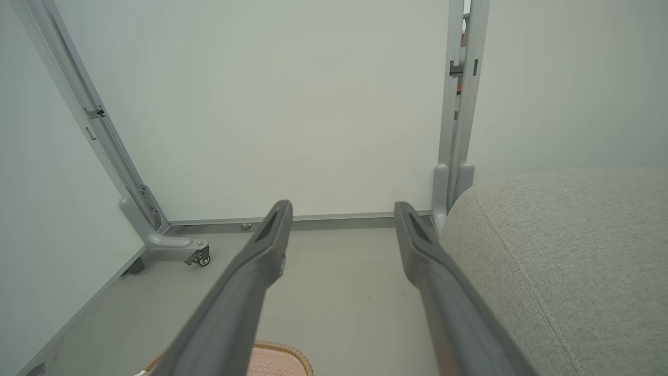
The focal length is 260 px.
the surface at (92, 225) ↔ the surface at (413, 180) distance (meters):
0.868
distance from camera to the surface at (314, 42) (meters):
0.579
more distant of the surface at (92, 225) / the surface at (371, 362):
surface at (92, 225)
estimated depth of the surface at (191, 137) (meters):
0.725
